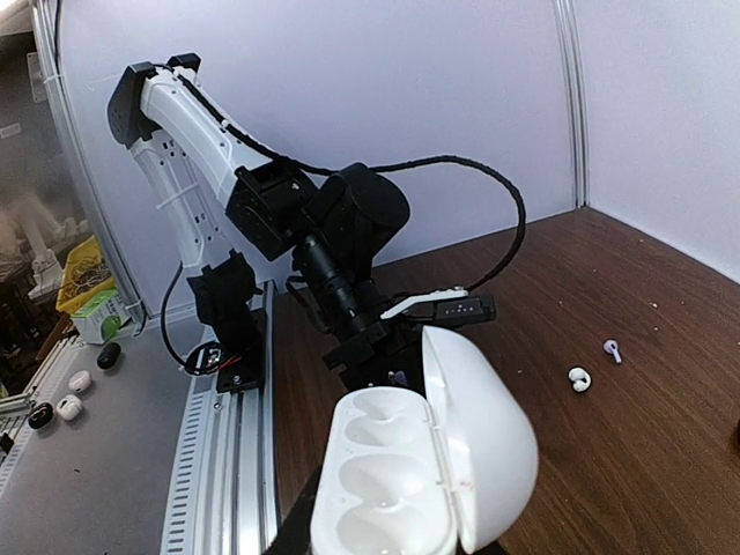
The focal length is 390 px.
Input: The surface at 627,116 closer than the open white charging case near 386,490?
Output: Nope
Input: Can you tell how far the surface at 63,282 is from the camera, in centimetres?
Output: Roughly 81.8 cm.
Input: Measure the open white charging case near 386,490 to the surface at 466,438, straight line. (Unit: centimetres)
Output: It comes to 1.9 cm.
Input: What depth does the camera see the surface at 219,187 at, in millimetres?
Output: I'd estimate 357 mm.
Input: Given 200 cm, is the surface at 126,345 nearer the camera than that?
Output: Yep
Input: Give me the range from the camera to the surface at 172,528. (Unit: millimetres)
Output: I'd say 302 mm.
